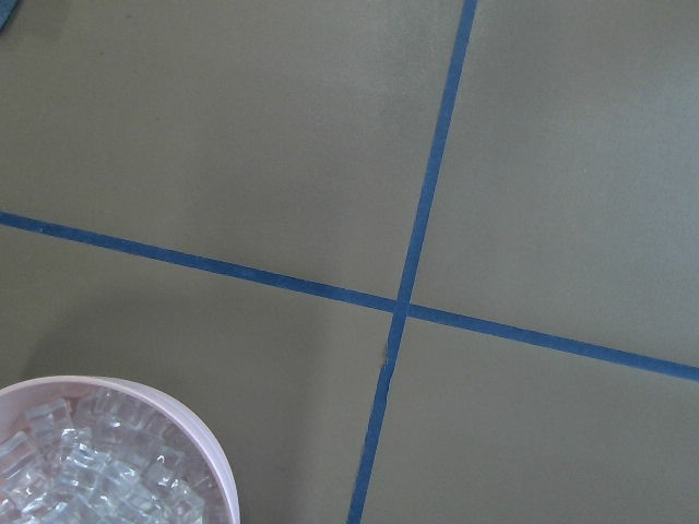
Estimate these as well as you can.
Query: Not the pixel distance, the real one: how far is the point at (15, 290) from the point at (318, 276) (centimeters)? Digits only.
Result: 24
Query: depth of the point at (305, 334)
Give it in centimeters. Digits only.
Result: 39
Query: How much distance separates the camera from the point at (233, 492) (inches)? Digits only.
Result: 12
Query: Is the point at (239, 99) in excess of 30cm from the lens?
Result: yes
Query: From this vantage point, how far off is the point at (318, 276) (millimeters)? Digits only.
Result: 390
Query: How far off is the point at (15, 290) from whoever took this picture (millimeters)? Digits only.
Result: 396
